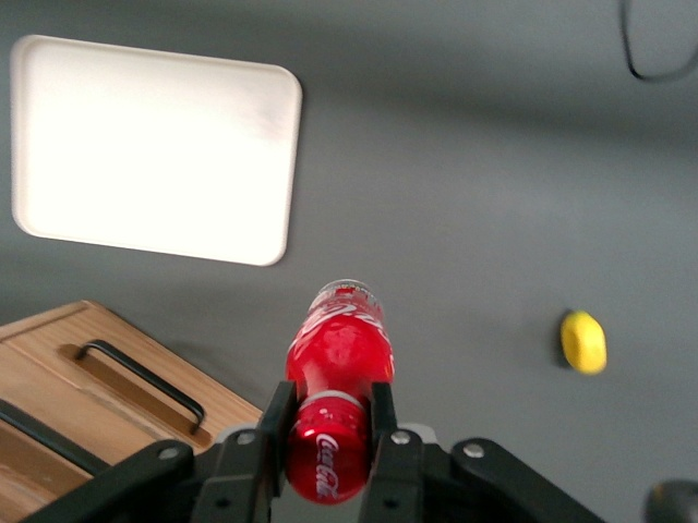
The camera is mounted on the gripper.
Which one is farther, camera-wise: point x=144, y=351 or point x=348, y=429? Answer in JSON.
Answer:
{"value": "point x=144, y=351"}
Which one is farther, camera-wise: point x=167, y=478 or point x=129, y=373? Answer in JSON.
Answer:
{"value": "point x=129, y=373"}
